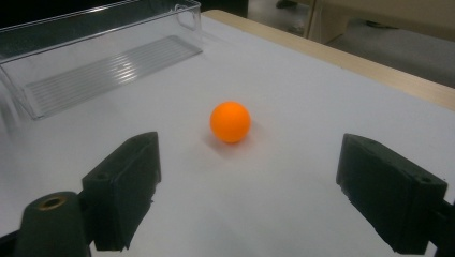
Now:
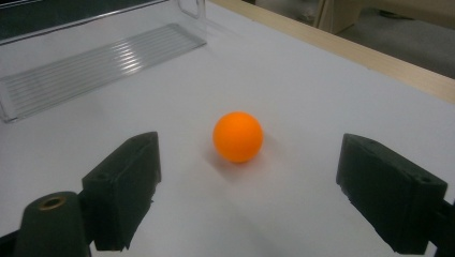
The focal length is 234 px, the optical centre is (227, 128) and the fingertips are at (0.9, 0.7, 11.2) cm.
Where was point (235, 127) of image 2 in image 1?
[228, 113]
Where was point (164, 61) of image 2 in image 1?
[166, 67]
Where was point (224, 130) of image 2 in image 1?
[220, 116]
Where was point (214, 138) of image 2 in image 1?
[211, 124]
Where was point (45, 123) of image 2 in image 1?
[67, 119]
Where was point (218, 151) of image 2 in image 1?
[215, 134]
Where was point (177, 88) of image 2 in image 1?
[178, 88]
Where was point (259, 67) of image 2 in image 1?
[249, 70]
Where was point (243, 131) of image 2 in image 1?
[235, 117]
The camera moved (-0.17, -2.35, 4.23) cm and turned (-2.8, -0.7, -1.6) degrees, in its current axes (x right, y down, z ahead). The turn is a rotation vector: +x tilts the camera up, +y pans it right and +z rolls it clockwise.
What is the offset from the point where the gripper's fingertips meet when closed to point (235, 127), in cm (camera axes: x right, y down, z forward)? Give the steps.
Match in image 1: (228, 113)
Lens distortion: small
Corrected for the turn = (228, 113) rotated by (2.8, 0.7, 1.6) degrees = (231, 102)
Shift in y = 102 − 127 = -25 px
Pixels from centre = 102 − 128 = -26 px
Depth = (focal length × move down − pixels from centre × move ahead) ÷ shift = (234 × (-2.35) − (-26) × 4.23) ÷ (-25) = (-549.9 − (-109.98)) ÷ (-25) = -439.92 ÷ (-25) = 17.6 cm
Right of the camera = (x − centre x) × depth ÷ focal length = (235 − 227) × 17.6 ÷ 234 = 0.6 cm
Down from the camera = (y − centre y) × depth ÷ focal length = (127 − 128) × 17.6 ÷ 234 = -0.1 cm
Offset = (right, down, depth) − fingertips = (0.6, -0.1, 17.6) − (0.9, 0.7, 11.2) = (-0.3, -0.8, 6.4) cm
Between the fingers? no
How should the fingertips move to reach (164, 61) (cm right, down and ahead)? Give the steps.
Match in image 1: (166, 67)
Lens distortion: small
Corrected for the turn = (166, 67) rotated by (2.8, 0.7, 1.6) degrees = (170, 53)
Shift in y = 53 − 61 = -8 px, too small to triangulate
Depth ≈ 30.7 cm
Right of the camera = (x − centre x) × depth ÷ focal length = (164 − 227) × 30.7 ÷ 234 = -8.3 cm
Down from the camera = (y − centre y) × depth ÷ focal length = (61 − 128) × 30.7 ÷ 234 = -8.8 cm
Offset = (right, down, depth) − fingertips = (-8.3, -8.8, 30.7) − (0.9, 0.7, 11.2) = (-9.2, -9.5, 19.5) cm
Between the fingers? no
